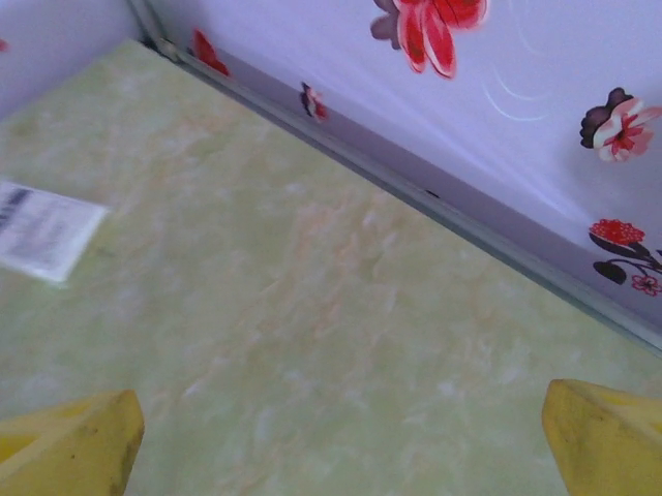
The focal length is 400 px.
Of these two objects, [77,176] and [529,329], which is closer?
[529,329]

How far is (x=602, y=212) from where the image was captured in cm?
27.7

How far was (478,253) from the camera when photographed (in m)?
0.30

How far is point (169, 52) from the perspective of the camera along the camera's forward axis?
1.600 feet

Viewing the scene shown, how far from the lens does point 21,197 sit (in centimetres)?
32.9

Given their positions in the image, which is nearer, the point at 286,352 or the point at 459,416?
the point at 459,416

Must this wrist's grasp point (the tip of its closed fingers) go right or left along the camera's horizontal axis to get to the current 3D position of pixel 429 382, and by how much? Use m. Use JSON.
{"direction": "right", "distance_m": 0.061}

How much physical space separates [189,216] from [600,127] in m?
0.30

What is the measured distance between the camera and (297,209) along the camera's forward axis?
33.5cm

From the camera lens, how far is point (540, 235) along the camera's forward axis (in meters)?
0.33

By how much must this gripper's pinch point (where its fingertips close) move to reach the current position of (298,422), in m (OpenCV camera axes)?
(-0.024, 0.074, 0.163)

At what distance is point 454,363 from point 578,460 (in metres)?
0.19

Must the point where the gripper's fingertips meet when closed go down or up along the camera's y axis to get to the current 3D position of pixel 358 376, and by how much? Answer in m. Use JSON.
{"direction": "down", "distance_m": 0.048}

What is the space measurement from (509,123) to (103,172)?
346 millimetres

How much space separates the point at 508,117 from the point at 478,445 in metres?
0.21

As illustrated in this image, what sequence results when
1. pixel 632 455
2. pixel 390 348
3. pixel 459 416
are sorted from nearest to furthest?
pixel 632 455, pixel 459 416, pixel 390 348

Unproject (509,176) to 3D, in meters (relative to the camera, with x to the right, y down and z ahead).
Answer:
(0.136, -0.056, 0.310)

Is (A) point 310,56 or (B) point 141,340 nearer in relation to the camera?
(B) point 141,340

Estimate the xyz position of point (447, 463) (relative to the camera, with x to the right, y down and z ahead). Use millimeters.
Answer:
(68, 129, 239)

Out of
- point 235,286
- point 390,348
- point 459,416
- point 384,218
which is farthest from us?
point 384,218

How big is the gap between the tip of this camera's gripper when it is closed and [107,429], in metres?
0.05

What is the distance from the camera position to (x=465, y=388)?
259mm

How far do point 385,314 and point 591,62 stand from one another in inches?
7.62

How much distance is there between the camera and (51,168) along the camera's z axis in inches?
14.74

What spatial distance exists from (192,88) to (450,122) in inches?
10.58

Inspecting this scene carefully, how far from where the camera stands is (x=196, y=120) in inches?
15.50

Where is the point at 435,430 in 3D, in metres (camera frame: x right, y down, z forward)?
(0.063, 0.113, 0.248)
